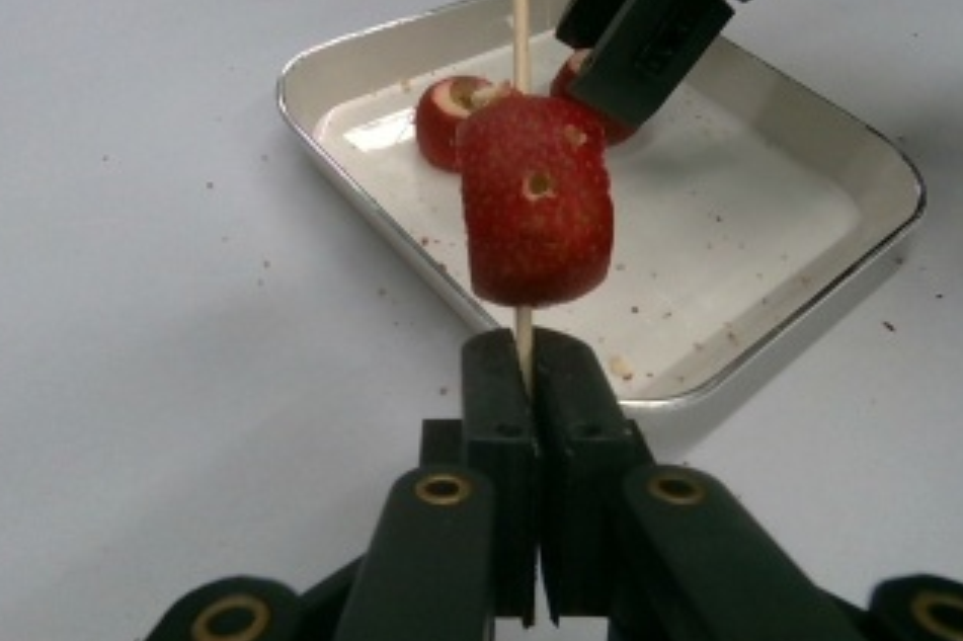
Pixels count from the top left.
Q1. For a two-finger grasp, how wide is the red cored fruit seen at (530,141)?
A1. around 1.7 cm

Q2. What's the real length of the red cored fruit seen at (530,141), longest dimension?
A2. around 2.6 cm

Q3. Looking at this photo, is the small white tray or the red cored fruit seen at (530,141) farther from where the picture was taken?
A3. the small white tray

